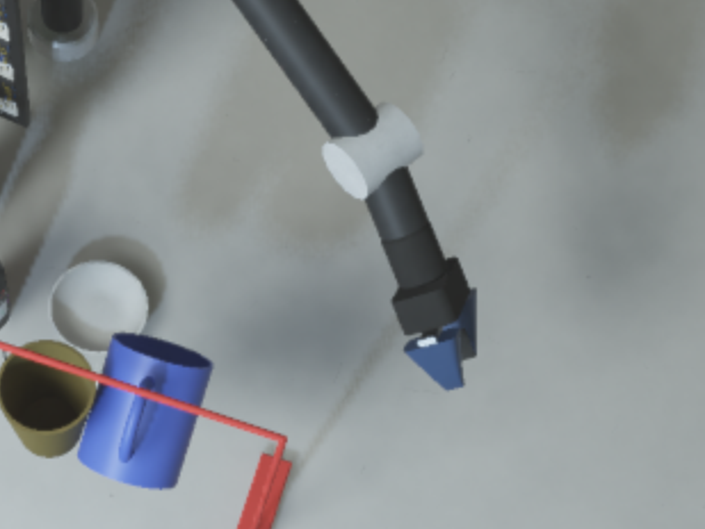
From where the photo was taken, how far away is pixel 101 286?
5.415 ft

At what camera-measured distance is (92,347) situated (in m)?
1.621

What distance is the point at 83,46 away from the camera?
5.656 ft

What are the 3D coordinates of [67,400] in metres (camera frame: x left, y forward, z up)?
(0.232, 1.399, -0.111)

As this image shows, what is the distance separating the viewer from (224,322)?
165.9cm

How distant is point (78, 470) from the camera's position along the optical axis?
1586 millimetres

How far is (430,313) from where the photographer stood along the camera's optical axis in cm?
139.9

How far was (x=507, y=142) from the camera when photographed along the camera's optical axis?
5.804ft

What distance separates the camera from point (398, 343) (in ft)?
5.493

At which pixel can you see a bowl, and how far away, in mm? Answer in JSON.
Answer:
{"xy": [96, 306], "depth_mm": 1644}
